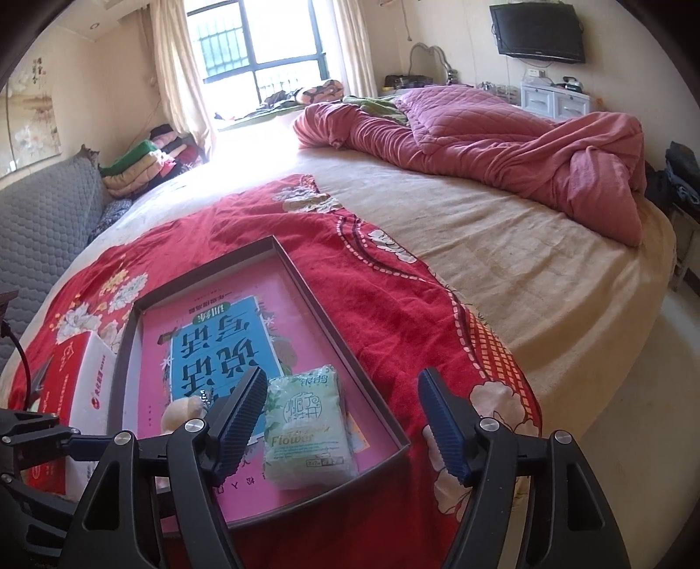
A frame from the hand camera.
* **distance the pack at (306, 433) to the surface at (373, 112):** 38.8 inches
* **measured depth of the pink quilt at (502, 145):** 16.6 inches
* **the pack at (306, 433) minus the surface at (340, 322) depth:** -4.1 inches
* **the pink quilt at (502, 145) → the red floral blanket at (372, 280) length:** 17.6 inches
